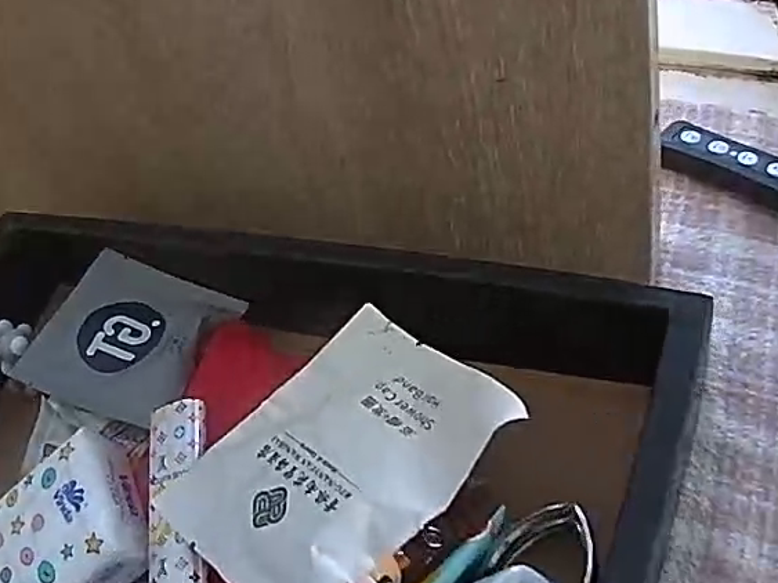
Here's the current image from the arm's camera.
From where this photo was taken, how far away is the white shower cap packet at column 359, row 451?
Approximately 23.8 centimetres.
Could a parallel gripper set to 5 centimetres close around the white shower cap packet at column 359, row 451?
No.
